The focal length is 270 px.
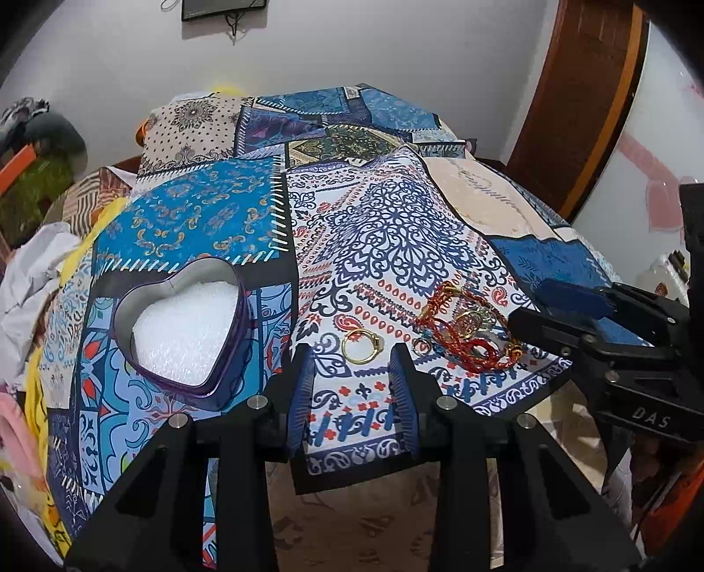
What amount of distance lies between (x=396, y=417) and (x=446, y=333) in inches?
2.35

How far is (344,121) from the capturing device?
584 mm

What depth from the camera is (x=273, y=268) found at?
0.218m

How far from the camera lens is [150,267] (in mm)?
190

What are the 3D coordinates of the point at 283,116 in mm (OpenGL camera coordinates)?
(-164, 393, -534)

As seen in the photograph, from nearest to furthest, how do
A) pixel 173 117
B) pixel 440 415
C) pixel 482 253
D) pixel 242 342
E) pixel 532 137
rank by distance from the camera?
pixel 440 415
pixel 242 342
pixel 482 253
pixel 173 117
pixel 532 137

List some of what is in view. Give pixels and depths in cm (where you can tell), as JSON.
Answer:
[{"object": "gold ring", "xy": [362, 346]}, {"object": "heart-shaped tin", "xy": [185, 326], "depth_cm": 15.0}, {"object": "patterned bed cover", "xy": [396, 247], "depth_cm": 18.4}]

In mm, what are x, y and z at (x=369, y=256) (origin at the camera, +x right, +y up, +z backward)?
(11, 17, -175)

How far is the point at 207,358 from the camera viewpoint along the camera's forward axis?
13.3cm

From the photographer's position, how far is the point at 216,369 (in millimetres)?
124

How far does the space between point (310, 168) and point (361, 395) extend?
0.271m

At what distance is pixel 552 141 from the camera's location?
1297mm

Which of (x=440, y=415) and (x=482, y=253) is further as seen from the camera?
(x=482, y=253)

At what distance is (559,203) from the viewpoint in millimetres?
1350

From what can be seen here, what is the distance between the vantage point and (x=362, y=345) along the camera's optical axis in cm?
14.0

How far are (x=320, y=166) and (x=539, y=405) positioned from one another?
322 millimetres

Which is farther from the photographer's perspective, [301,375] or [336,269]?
[336,269]

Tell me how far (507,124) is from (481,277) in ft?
7.263
